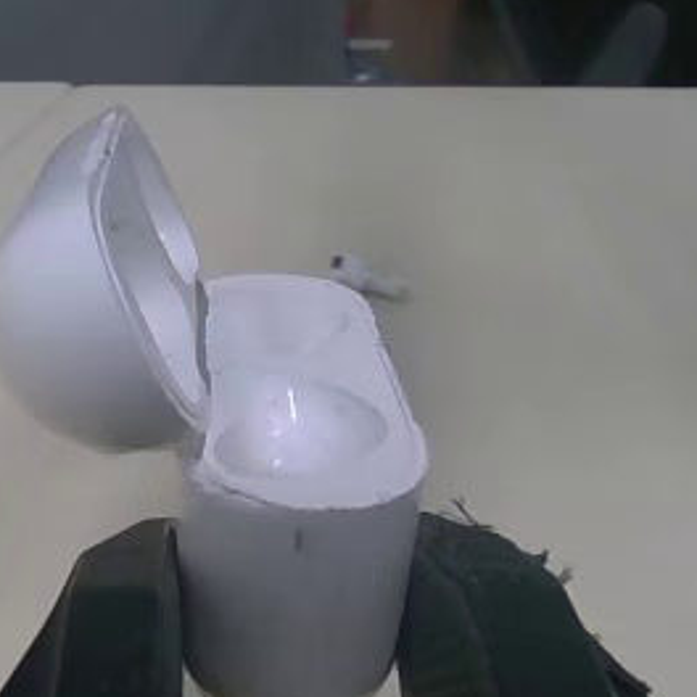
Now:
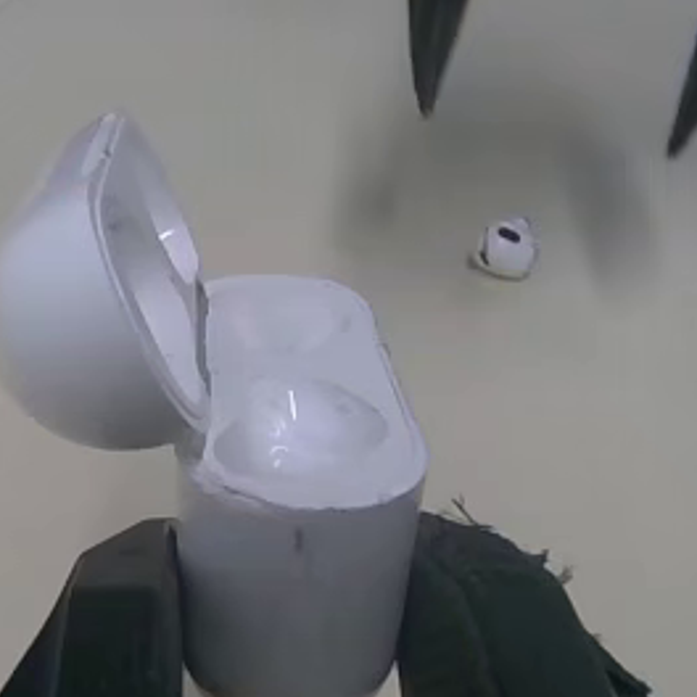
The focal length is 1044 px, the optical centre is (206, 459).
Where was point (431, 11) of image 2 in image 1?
moved
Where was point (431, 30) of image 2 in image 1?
moved
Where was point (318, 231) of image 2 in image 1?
hidden
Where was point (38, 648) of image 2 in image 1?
on the gripper
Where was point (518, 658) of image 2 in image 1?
on the gripper
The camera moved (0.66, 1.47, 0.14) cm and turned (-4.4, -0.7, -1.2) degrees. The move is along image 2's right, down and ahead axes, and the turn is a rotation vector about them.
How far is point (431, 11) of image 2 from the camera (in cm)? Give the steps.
Match in image 1: it moved, so can't triangulate
Estimated depth: about 25.5 cm
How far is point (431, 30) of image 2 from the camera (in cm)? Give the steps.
Match in image 1: it moved, so can't triangulate
Estimated depth: about 25.8 cm
